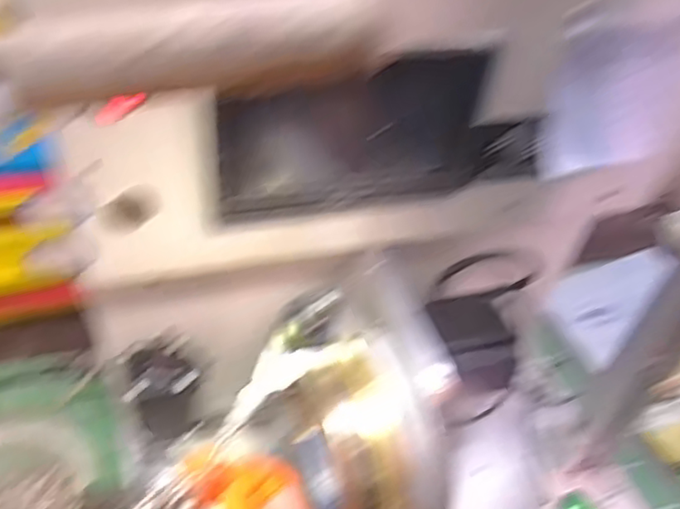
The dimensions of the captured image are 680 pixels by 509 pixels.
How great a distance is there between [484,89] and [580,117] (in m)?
0.062

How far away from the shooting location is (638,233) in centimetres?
66.5

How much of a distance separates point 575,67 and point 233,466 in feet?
0.873

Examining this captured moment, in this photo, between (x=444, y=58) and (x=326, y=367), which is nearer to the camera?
(x=444, y=58)

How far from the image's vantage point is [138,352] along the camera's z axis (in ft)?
1.324

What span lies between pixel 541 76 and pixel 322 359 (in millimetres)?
200

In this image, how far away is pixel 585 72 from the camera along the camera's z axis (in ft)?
1.138

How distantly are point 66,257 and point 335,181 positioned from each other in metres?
0.140

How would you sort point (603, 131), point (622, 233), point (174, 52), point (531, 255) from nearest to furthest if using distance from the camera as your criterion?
point (174, 52)
point (603, 131)
point (531, 255)
point (622, 233)

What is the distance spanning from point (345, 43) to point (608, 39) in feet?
0.761

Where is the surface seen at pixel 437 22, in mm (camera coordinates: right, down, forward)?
(43, -102, 305)

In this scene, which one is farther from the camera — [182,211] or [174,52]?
[182,211]

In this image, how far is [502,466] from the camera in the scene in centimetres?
46.4

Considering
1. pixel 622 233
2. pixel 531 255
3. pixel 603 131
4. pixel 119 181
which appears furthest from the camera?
pixel 622 233

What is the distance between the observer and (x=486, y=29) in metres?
0.312

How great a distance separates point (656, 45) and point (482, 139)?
0.097 m

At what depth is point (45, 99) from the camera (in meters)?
0.153

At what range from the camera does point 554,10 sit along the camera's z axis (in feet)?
1.038

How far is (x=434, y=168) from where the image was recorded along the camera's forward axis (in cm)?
34.8

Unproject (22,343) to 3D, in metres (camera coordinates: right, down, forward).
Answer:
(-0.272, 0.076, 0.533)

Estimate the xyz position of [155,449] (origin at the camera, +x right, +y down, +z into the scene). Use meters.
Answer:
(-0.123, 0.130, 0.415)

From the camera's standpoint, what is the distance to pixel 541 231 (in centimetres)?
43.3

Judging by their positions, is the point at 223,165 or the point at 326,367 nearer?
the point at 223,165
